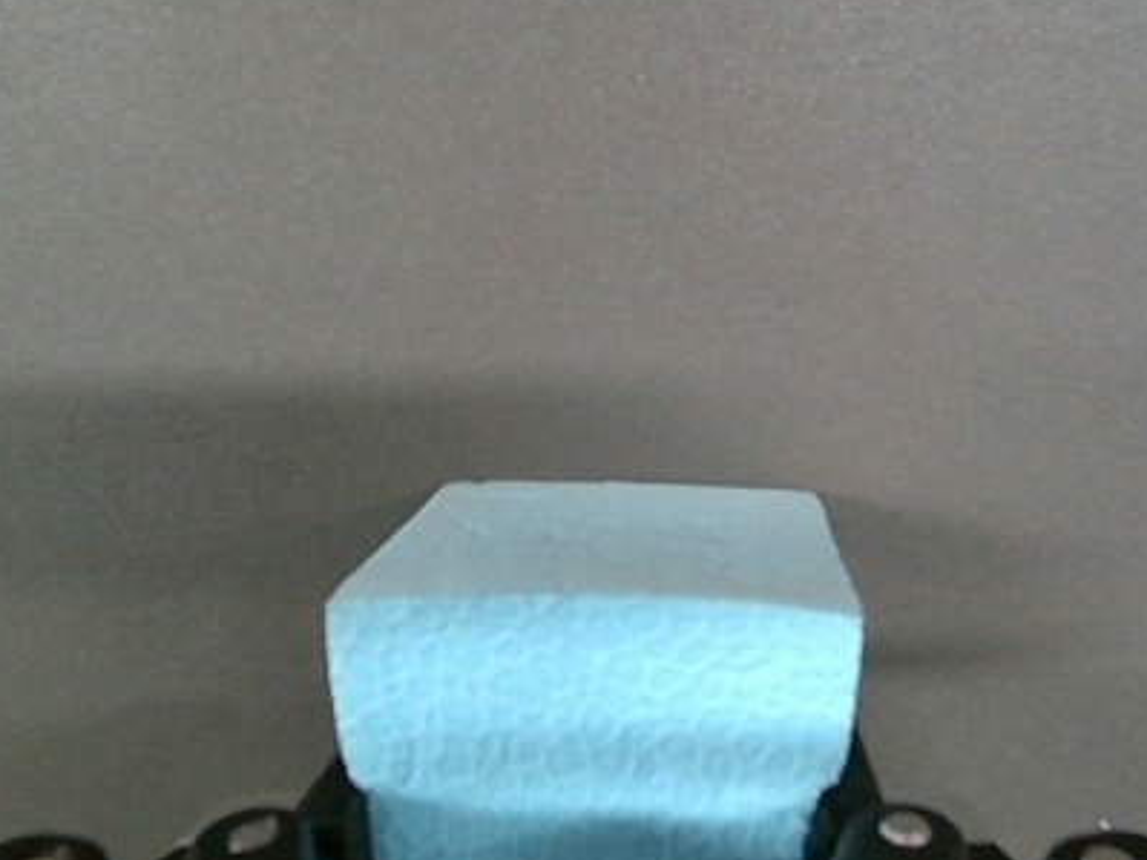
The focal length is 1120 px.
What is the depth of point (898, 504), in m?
0.181
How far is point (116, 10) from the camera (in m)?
0.165
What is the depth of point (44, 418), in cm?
17.4
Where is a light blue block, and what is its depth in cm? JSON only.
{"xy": [593, 683], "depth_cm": 12.6}
